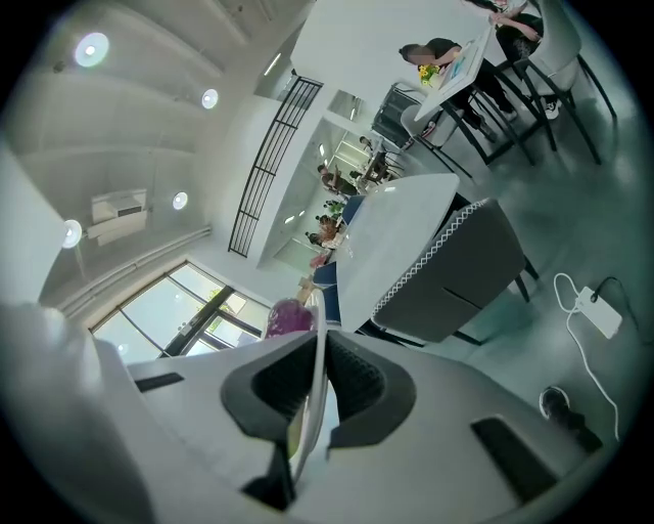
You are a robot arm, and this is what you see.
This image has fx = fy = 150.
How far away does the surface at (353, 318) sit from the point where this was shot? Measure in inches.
Approx. 20.9 inches
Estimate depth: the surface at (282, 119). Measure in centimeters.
Approx. 352.3 centimeters
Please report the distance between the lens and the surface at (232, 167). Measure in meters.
Approx. 4.123 meters
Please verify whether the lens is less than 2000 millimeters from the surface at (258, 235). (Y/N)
N
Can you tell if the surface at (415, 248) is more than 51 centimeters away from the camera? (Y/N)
N
